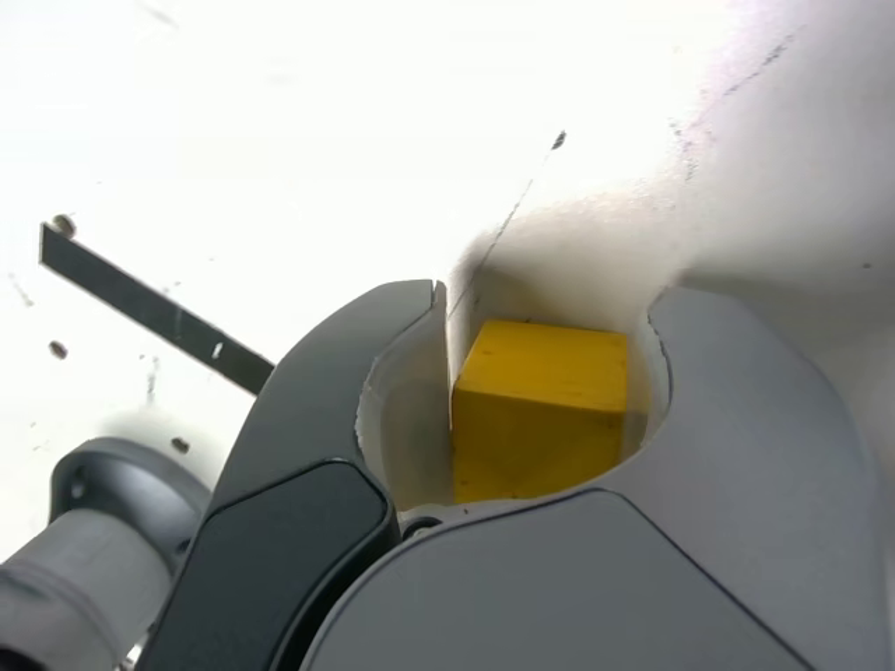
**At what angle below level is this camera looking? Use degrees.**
58

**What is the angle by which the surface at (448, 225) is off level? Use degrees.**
0

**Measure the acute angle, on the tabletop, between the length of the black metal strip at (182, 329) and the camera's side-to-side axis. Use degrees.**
26

